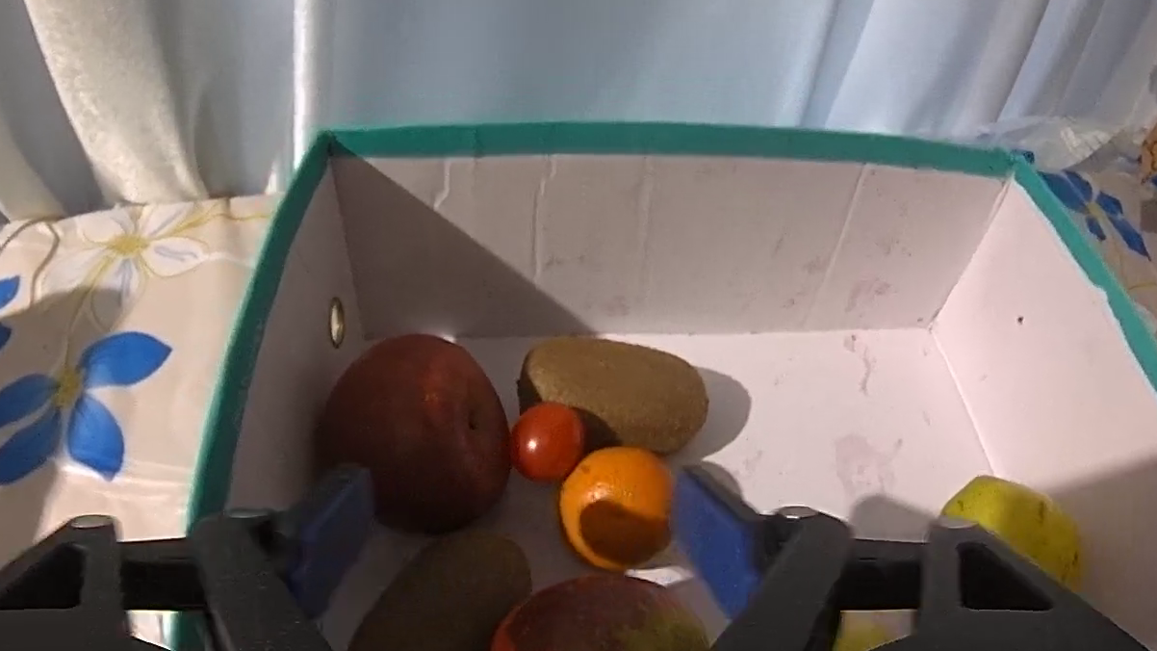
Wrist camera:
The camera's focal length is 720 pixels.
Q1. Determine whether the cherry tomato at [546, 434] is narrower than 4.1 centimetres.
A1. Yes.

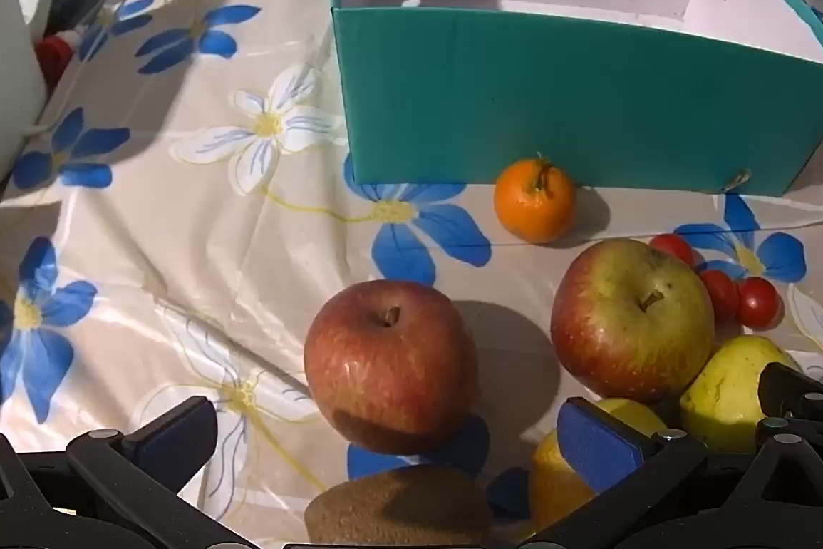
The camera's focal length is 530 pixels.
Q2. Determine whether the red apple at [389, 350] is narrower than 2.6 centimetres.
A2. No.

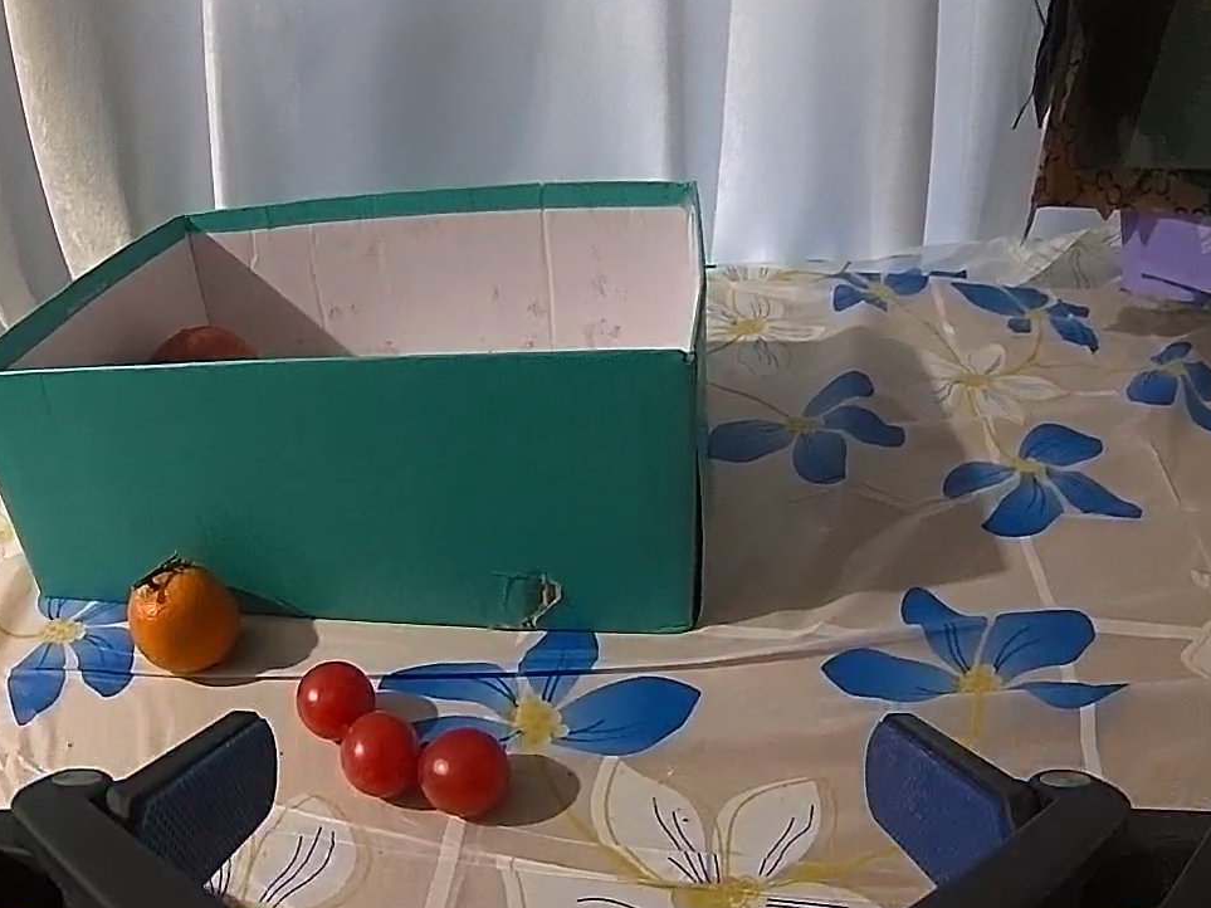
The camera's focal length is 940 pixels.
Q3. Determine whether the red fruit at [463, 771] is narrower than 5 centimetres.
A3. Yes.

